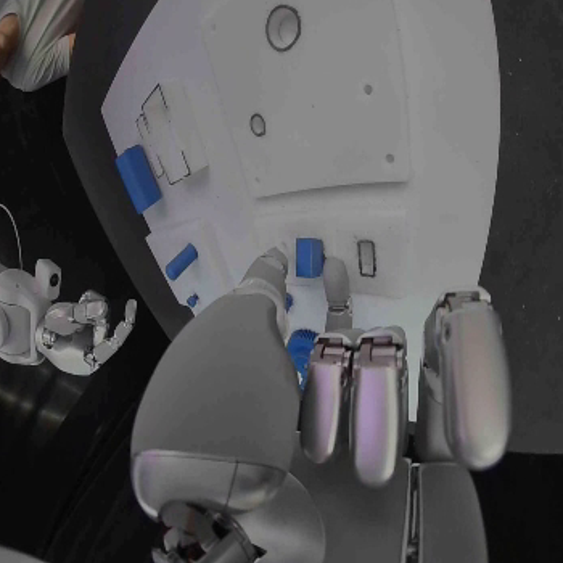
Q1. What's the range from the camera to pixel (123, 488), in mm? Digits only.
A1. 714

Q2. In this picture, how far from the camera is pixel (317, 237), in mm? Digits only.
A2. 149

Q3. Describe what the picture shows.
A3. A grey robotic hand reaches over a white table with white boards marked with dark outlines and several blue pieces, while another robot hand and part of a person are visible at the left.

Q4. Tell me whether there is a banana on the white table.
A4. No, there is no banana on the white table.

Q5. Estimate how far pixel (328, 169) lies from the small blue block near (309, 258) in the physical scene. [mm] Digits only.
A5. 47

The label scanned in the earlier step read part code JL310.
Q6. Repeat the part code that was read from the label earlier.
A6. The part code was JL310.

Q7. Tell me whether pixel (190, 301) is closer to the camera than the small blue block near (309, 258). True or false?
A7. false

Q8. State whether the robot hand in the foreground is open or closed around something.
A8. The thumb and a finger are closed in around a small blue block.

